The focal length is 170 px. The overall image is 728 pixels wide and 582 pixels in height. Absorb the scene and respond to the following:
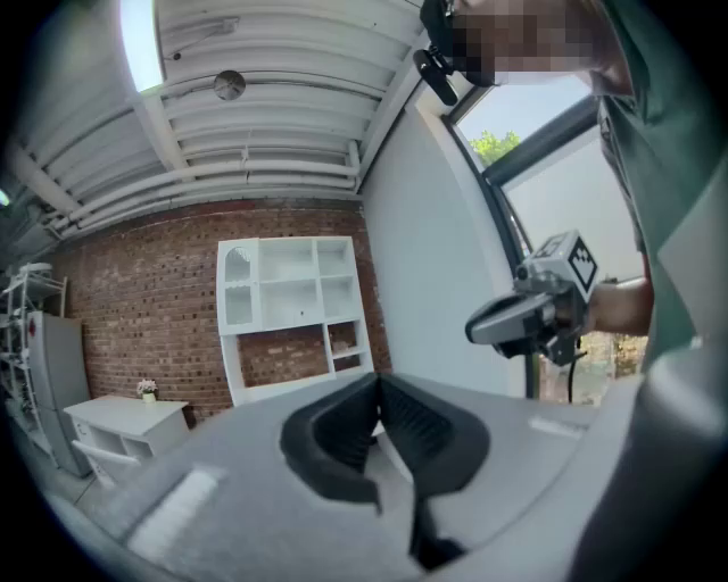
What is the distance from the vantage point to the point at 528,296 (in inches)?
6.74

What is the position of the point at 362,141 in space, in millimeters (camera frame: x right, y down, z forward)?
(-62, -1438, 1351)

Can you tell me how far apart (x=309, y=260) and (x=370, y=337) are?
0.895 m

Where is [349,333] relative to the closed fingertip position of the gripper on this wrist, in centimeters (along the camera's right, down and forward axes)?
(-17.6, 34.0, 138.5)

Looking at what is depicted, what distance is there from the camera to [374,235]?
1667 mm

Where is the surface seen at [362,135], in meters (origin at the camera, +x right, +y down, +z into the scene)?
(-0.061, -1.472, 1.308)

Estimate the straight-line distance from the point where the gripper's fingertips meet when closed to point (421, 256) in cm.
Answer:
108.7

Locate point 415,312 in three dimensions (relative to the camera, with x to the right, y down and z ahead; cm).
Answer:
(34.3, 16.3, 121.7)

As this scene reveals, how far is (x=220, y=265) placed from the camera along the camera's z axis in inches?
37.68

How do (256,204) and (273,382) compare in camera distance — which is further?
(256,204)

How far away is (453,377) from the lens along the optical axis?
0.921 m

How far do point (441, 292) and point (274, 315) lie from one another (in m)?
1.236

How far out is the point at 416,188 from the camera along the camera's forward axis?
103.9 cm

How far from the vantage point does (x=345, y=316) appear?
48.46 inches

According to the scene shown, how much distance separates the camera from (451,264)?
88.8 cm

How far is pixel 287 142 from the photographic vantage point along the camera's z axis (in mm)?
1194

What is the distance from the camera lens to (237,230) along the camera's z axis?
4.276 feet

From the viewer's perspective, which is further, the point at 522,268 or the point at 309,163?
the point at 309,163

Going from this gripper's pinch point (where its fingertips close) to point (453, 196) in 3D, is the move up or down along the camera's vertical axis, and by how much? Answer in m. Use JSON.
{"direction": "up", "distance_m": 0.557}

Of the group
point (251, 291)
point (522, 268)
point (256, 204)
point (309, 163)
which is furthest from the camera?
point (256, 204)

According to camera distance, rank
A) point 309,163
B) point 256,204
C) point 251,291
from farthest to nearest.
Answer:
point 256,204 → point 309,163 → point 251,291

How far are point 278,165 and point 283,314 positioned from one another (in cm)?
120.4

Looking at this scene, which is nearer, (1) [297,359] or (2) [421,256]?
(2) [421,256]

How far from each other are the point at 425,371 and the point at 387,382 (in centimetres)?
125.8

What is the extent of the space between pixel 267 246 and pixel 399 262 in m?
1.042

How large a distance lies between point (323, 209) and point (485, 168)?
4.810 feet

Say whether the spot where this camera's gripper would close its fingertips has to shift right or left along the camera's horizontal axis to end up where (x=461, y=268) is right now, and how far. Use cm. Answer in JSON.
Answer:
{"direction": "right", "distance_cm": 47.6}
